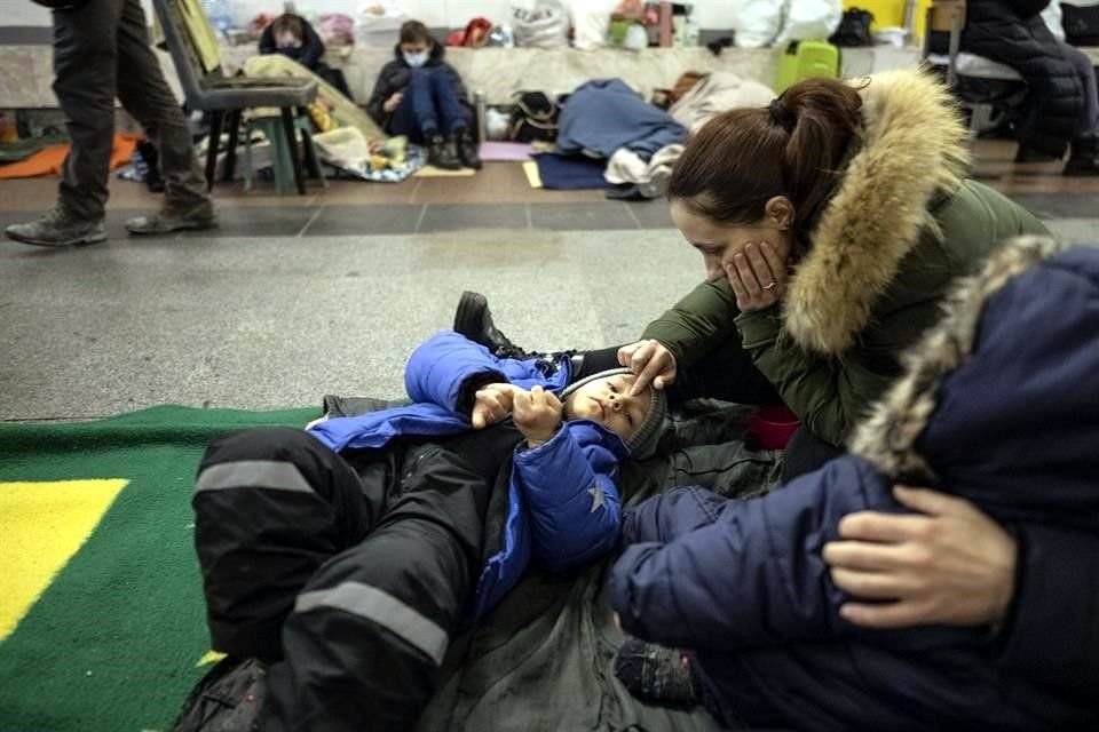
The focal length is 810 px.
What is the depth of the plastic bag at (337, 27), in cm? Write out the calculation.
Edges: (316, 27), (354, 27)
Physical size ≈ 26.8 cm
Size in the image = 354 - 316 = 38 px
Distance from the camera = focal length × physical size / size in the image = 810 × 26.8 / 38 = 571.3 cm
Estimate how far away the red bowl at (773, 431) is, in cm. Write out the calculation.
Edges: (748, 424), (798, 424)
Physical size ≈ 10.7 cm
Size in the image = 798 - 748 = 50 px
Distance from the camera = focal length × physical size / size in the image = 810 × 10.7 / 50 = 173.3 cm
